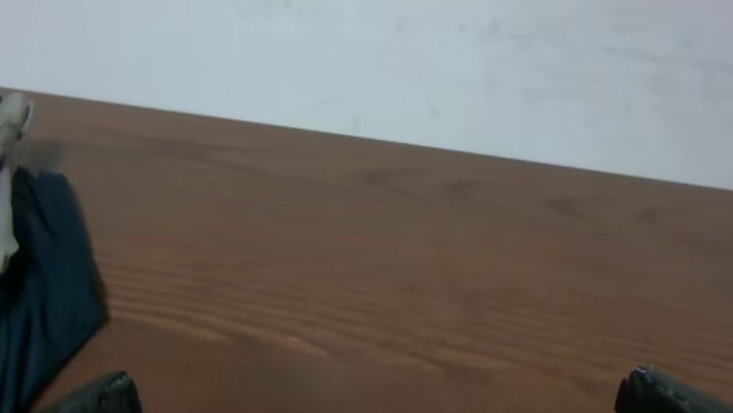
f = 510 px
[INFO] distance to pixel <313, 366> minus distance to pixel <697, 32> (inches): -8.3
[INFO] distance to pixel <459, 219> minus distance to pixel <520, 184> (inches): -3.0
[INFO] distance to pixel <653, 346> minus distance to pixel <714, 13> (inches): -6.2
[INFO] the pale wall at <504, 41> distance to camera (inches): 21.5
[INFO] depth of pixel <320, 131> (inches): 24.4
